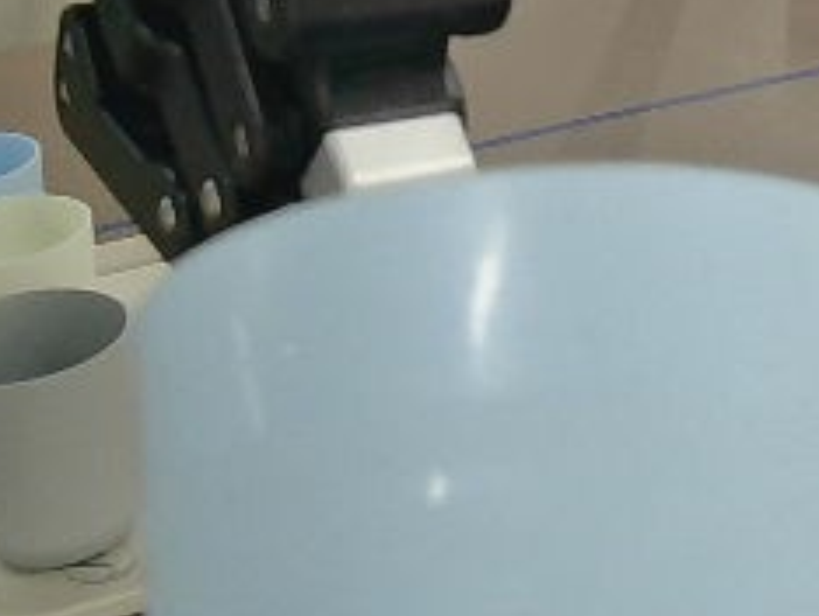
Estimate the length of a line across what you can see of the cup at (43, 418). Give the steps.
Real size: about 9.9 cm
Endpoints: (11, 299), (82, 559)
Apparent size = sqrt((82 - 11)^2 + (559 - 299)^2) = 270 px
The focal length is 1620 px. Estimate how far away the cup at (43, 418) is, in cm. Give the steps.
Distance from the camera = focal length * real size / apparent size = 1620 * 9.9 / 270 = 59.4 cm
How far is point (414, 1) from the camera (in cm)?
17.9
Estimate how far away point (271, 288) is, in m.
0.135
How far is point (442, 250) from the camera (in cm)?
12.9
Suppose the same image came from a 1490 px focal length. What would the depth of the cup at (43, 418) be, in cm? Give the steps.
Distance from the camera = focal length * real size / apparent size = 1490 * 9.9 / 270 = 54.6 cm
